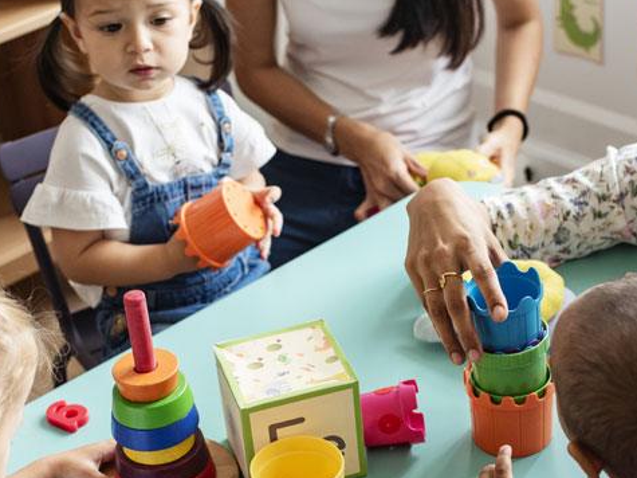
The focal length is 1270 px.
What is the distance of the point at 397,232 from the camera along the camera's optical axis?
1802mm

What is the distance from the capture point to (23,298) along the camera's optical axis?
10.2ft

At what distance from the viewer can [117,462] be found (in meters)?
1.36

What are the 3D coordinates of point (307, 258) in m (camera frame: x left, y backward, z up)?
(0.01, -1.76, -0.03)

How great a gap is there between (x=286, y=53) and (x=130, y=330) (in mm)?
1311

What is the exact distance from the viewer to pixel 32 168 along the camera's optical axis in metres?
2.13

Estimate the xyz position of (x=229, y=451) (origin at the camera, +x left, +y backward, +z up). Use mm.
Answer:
(98, -1412, -237)

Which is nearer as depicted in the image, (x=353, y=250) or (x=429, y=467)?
(x=429, y=467)

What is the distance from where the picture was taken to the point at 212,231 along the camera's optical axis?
1.73 metres

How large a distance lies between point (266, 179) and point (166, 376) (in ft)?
3.95

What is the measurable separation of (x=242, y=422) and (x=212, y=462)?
105mm

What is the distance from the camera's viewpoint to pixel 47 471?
1.38 metres

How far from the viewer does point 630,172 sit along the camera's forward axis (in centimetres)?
173

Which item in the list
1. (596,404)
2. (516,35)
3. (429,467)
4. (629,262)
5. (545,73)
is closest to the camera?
(596,404)

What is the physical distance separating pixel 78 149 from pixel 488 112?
183cm

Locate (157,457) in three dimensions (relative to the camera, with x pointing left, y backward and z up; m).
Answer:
(0.17, -1.32, -0.23)

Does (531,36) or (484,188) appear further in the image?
(531,36)

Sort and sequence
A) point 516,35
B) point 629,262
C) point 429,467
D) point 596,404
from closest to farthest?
point 596,404
point 429,467
point 629,262
point 516,35

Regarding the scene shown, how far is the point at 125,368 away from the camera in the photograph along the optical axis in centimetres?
133

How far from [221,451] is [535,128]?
2168 millimetres

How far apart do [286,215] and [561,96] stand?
47.2 inches

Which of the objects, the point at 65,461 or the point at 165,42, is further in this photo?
the point at 165,42

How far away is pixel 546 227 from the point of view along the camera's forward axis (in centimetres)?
170
